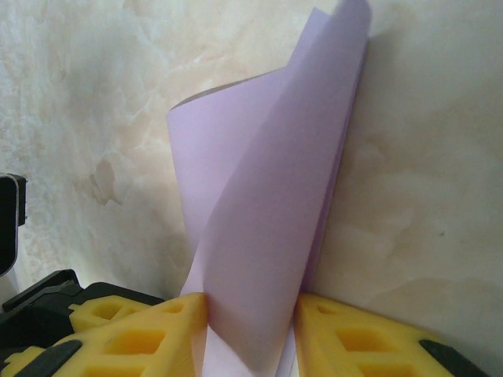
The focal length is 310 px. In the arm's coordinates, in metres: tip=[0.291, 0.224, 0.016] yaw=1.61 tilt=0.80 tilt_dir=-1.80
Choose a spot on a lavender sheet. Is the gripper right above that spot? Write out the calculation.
Lavender sheet: at (267, 236)
Where the gripper would land: (253, 308)
Offset right in the image ~ 0.006 m
Offset up in the image ~ 0.025 m
Image right, in the arm's axes = (cos(yaw), sin(yaw)) = (cos(1.61), sin(1.61)) = (-0.039, 0.999)
Image up, in the arm's axes = (-sin(yaw), cos(yaw)) = (-0.999, -0.039)
Move = offset right * image right + offset up * image up = 0.006 * (-0.039, 0.999) + 0.025 * (-0.999, -0.039) = (-0.025, 0.005) m
New position = tip + move = (0.291, 0.224) + (-0.025, 0.005) = (0.266, 0.229) m
Distance to move = sqrt((-0.025)**2 + 0.005**2) = 0.025 m
Lined up (within 0.02 m)? 0.025 >= 0.02, so no
